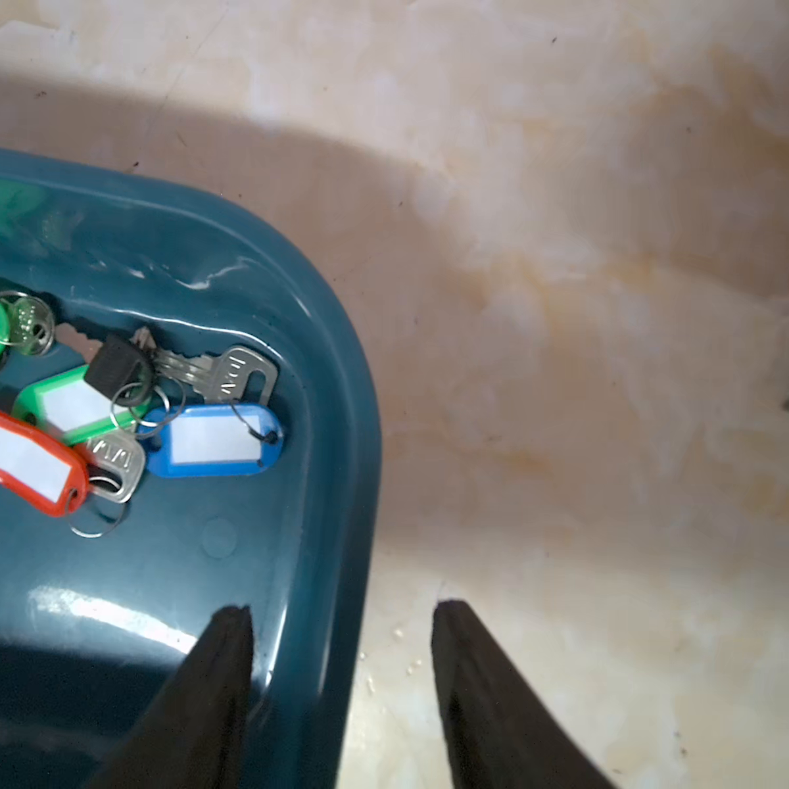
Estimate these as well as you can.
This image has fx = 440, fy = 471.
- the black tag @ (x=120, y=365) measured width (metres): 0.021
